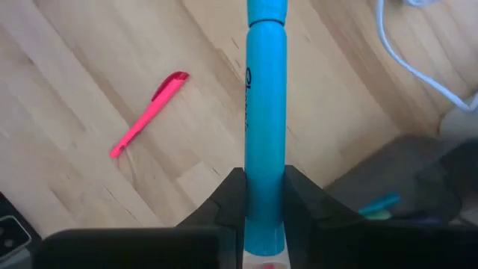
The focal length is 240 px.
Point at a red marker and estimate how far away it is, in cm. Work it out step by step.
Location: (172, 84)
Edge pixels: (109, 155), (183, 71)
Span in the image = sqrt((183 - 109)^2 + (155 - 71)^2) = 112 px
True span: about 13.7 cm
Depth = focal length * true span / span in the image = 240 * 13.7 / 112 = 29.4 cm
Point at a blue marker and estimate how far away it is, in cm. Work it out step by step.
Location: (266, 72)
Edge pixels: (246, 127), (285, 127)
Span in the image = 285 - 246 = 39 px
True span: about 1.6 cm
Depth = focal length * true span / span in the image = 240 * 1.6 / 39 = 9.8 cm
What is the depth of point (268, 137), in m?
0.093
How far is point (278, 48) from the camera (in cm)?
9.3
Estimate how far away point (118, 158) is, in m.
0.301
